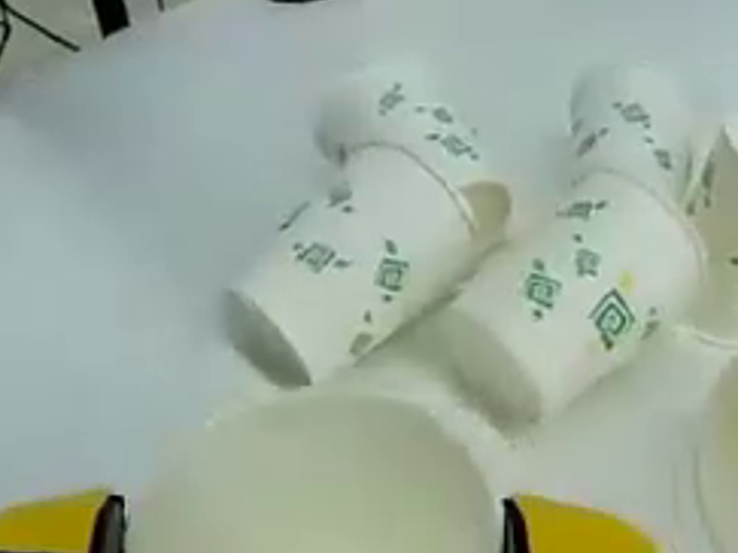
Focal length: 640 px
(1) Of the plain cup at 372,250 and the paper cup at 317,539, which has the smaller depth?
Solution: paper cup
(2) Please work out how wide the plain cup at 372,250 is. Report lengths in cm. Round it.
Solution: 6
